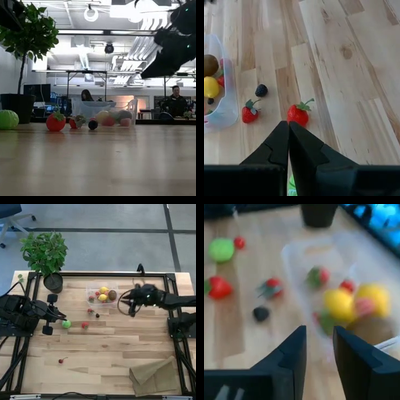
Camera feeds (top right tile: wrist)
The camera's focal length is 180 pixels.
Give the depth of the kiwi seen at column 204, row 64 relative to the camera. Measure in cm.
approximately 36.1 centimeters
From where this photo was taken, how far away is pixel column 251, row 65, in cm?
approximately 40.0 centimeters
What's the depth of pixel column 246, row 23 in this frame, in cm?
approximately 46.9 centimeters
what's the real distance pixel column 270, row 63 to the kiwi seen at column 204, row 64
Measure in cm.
approximately 14.6 centimeters
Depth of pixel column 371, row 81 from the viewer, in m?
approximately 0.337 meters
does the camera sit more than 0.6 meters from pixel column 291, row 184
no
